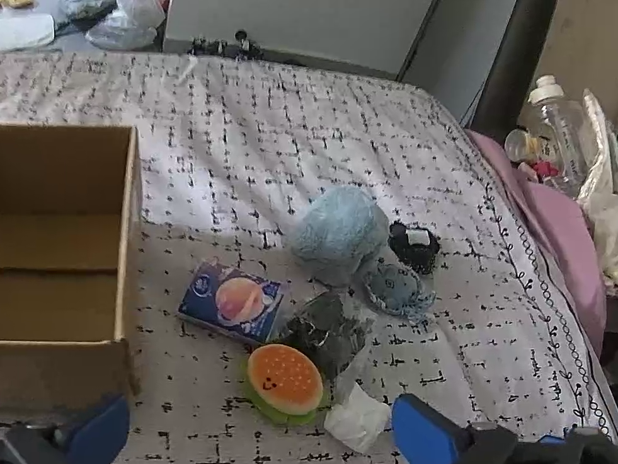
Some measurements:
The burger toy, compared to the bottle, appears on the left side in the image.
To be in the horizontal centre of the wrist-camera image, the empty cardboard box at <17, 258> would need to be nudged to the right.
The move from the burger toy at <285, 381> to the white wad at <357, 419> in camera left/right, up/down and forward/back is 5.0 cm right, 2.8 cm down and 0.0 cm back.
